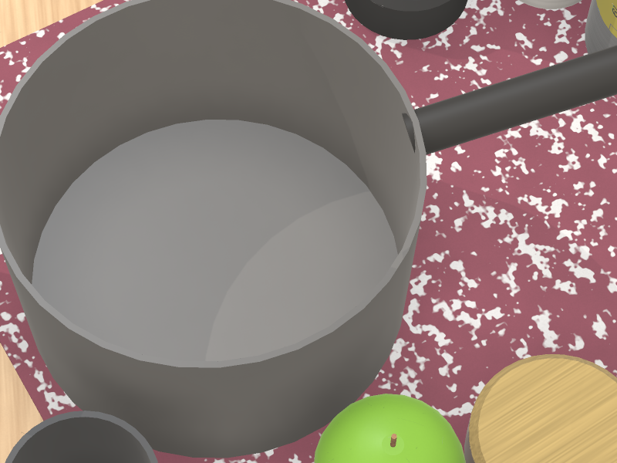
depth of the pot located at (229,211): 927 millimeters.
extra depth of point (567,52) over point (254,441): 129 millimeters.
point (253,391) depth: 796 millimeters.
viewer distance to point (207,19): 876 millimeters.
point (301,82) camera distance: 905 millimeters.
